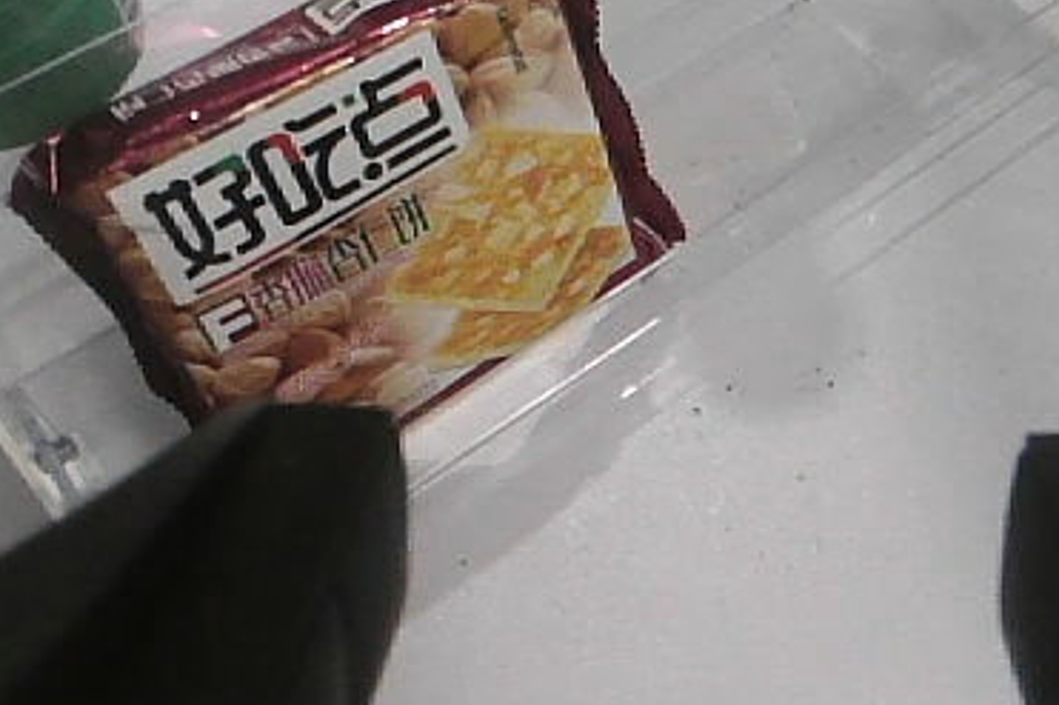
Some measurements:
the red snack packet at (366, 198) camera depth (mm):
341
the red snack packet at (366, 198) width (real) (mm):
137
